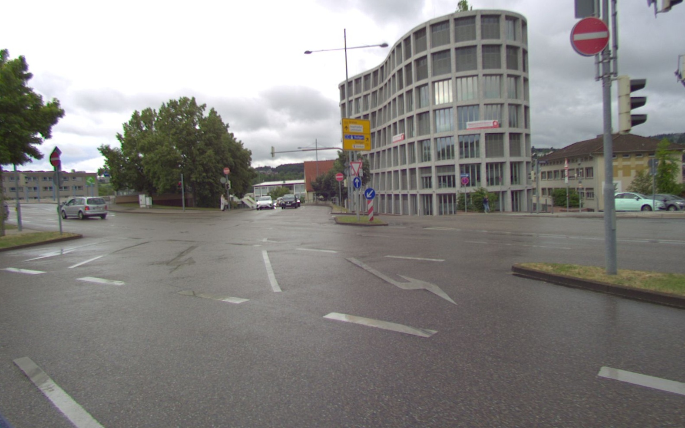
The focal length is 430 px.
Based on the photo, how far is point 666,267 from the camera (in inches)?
329

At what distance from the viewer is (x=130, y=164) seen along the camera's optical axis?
49998 mm

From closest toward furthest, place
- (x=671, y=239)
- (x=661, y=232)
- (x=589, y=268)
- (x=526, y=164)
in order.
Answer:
(x=589, y=268), (x=671, y=239), (x=661, y=232), (x=526, y=164)

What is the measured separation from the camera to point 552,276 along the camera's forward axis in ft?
24.3

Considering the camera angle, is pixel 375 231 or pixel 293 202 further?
pixel 293 202

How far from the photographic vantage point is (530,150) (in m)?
59.1

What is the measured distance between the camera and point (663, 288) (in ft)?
19.8

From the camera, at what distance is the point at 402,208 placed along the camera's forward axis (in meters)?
65.7

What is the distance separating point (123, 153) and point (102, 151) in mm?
3240

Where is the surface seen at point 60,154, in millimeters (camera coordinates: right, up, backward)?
(-11418, 2331, -17228)

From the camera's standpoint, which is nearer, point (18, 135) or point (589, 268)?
point (589, 268)

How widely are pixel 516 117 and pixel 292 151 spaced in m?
34.4

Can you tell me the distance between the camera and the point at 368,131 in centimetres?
2425

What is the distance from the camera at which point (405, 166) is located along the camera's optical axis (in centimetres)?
6339

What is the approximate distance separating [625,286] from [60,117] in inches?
766

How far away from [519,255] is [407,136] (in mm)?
53780

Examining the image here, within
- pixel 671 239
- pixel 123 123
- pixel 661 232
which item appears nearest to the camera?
pixel 671 239

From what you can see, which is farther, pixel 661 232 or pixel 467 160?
pixel 467 160

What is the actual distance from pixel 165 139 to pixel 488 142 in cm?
3829

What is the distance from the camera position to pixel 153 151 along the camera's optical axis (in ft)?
142

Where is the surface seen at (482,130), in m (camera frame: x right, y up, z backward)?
(17.63, 10.27, -54.49)

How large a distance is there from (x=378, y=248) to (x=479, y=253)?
9.38 feet

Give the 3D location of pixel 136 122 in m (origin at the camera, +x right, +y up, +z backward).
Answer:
(-23.87, 10.38, -49.45)
